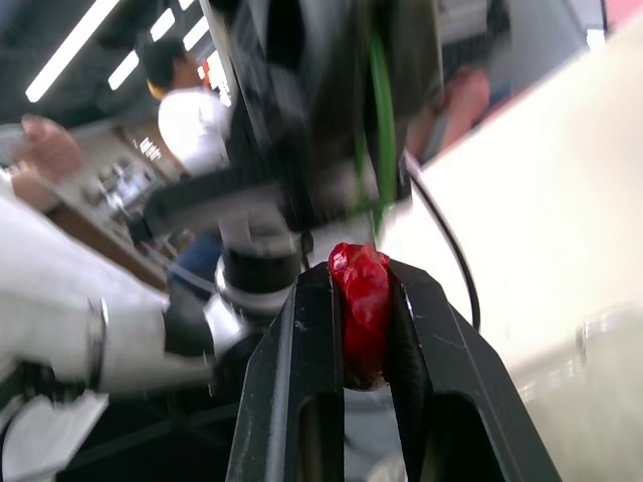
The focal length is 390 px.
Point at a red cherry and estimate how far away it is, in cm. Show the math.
Location: (360, 286)
Endpoints: (357, 244), (367, 388)
Apparent size = sqrt((367 - 357)^2 + (388 - 244)^2) = 144 px
True size: about 2.9 cm
Distance = focal length * true size / apparent size = 390 * 2.9 / 144 = 7.9 cm
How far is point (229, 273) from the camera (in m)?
0.271
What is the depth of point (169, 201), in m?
0.118
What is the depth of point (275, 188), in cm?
11.4
